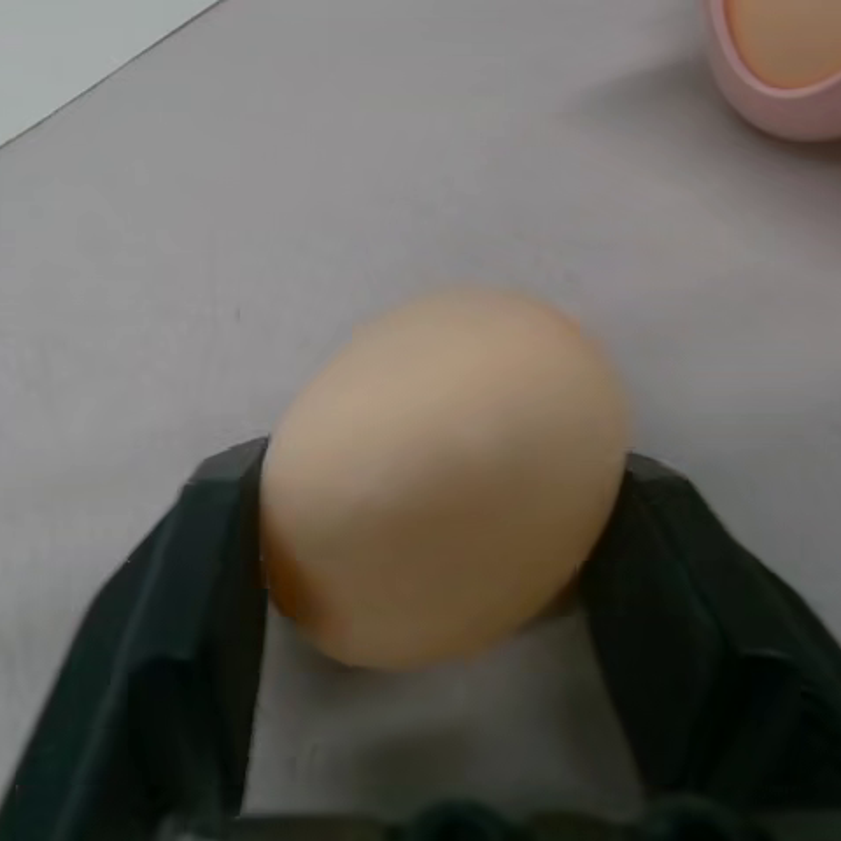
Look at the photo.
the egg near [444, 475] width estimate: 5.0 centimetres
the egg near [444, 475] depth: 7.3 centimetres
